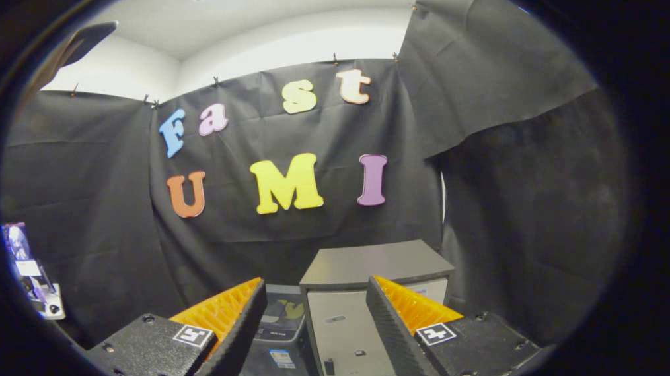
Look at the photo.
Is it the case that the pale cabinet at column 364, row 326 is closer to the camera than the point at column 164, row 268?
Yep.

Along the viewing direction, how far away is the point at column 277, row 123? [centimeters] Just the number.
106.6

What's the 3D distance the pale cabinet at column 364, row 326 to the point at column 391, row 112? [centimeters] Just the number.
107.4

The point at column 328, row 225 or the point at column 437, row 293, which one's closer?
point at column 437, row 293

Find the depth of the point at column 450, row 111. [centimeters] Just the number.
67.4

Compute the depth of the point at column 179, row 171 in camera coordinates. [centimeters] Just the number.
108.2

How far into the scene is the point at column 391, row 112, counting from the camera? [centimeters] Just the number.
102.9

